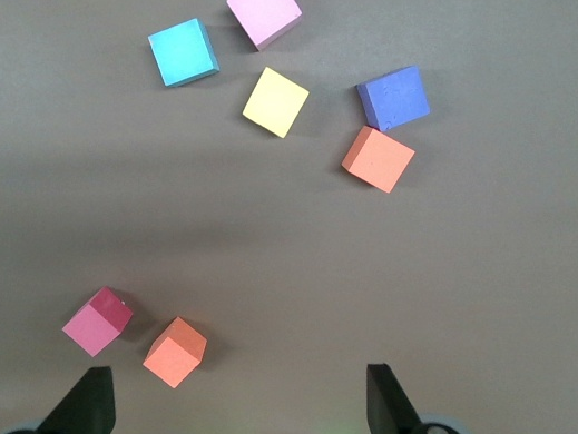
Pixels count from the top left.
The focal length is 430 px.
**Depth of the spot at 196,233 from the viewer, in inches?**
~24.1 in

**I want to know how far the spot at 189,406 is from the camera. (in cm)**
~69.1 cm

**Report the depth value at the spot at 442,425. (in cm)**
~10.8 cm

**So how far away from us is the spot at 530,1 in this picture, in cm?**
~53.2 cm

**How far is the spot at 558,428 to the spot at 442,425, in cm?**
~76.4 cm

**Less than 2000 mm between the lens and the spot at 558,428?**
yes

